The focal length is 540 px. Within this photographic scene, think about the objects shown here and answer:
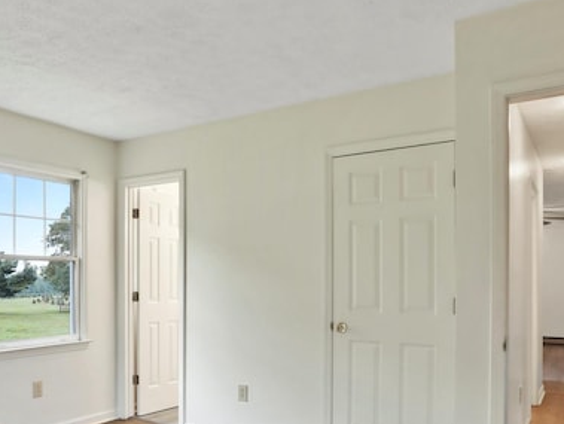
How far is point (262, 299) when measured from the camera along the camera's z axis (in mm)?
4018

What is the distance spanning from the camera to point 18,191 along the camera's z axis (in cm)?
400

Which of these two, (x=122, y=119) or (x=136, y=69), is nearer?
(x=136, y=69)

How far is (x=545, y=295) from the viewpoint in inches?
419

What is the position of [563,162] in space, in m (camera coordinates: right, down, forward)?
(2.80, -0.46, 6.04)

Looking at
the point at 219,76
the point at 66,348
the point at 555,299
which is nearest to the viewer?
the point at 219,76

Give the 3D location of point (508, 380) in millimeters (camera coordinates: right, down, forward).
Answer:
(1154, 877, 2923)

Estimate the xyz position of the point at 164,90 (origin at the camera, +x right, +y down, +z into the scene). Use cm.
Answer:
(-78, -79, 359)

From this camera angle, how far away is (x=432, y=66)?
11.2 ft

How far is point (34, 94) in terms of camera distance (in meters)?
3.55

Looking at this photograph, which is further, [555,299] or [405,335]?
[555,299]

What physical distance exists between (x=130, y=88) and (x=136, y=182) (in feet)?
4.36

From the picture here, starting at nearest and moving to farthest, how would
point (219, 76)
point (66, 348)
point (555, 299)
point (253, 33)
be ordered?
1. point (253, 33)
2. point (219, 76)
3. point (66, 348)
4. point (555, 299)

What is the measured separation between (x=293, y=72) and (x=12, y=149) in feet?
7.06

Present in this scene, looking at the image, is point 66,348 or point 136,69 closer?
point 136,69

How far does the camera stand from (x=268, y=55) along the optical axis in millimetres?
3158

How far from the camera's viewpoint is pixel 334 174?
384cm

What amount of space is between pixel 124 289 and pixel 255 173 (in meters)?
1.61

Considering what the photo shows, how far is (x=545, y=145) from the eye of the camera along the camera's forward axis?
521cm

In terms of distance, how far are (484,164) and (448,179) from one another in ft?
2.29

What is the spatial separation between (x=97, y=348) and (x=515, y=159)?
11.4 ft

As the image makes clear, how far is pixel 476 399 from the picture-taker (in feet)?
8.80

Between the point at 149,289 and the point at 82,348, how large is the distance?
835 millimetres
